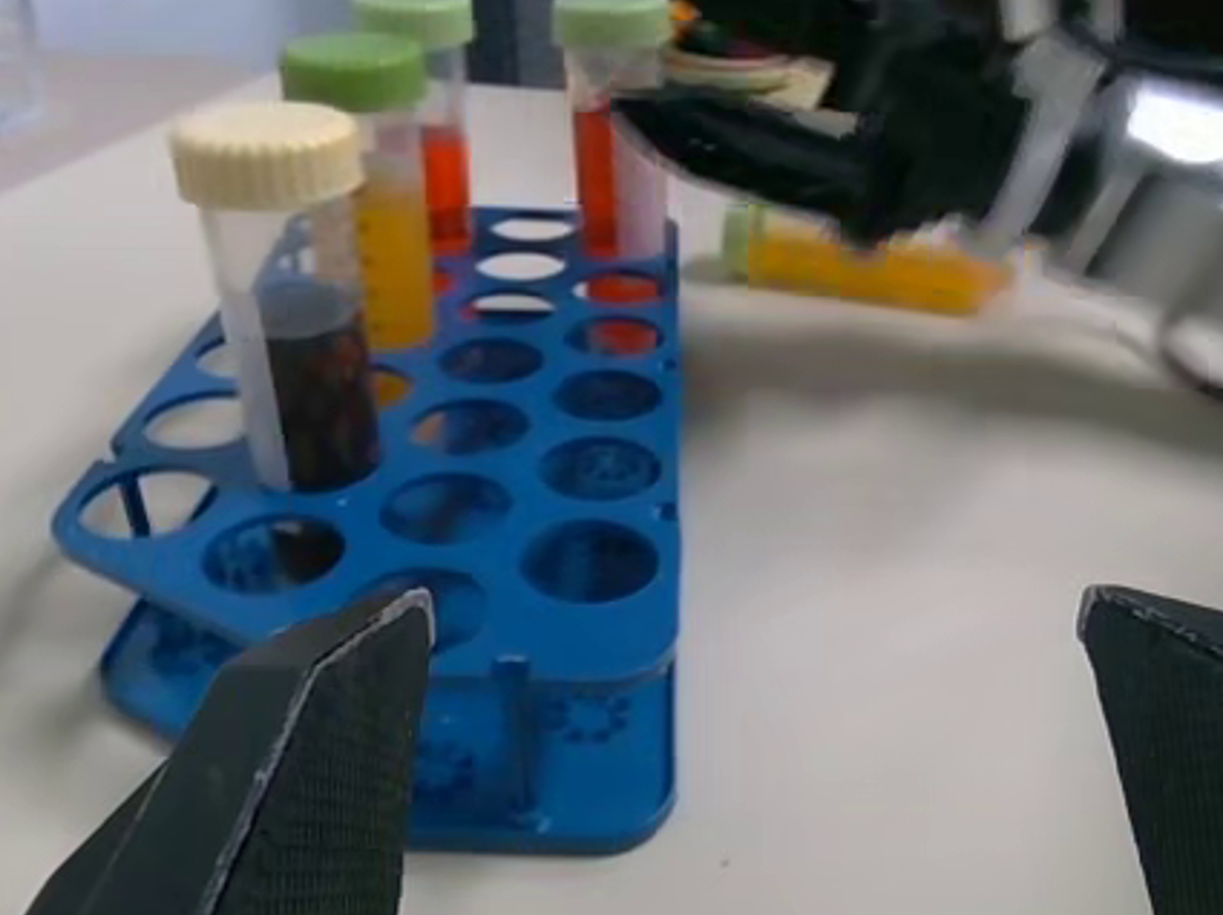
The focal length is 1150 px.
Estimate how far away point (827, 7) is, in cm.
36.7
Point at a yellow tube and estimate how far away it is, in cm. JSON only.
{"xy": [775, 251], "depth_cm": 45.9}
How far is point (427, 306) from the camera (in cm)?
31.7
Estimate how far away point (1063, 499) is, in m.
0.34
